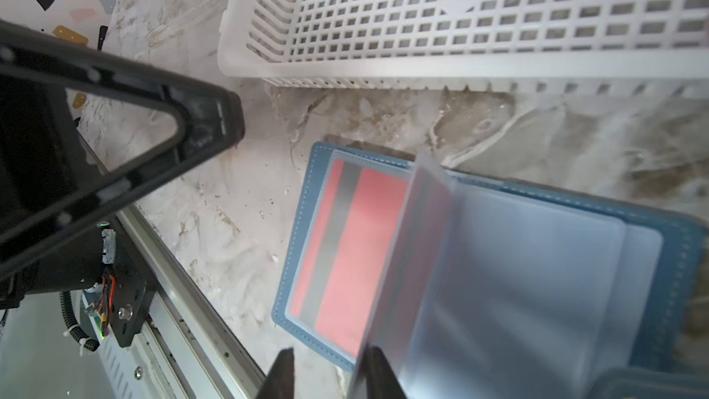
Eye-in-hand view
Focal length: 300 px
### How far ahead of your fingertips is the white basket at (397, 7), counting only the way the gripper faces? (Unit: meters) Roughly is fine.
About 0.13 meters

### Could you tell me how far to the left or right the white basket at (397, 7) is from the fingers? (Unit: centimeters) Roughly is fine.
Right: 4 centimeters

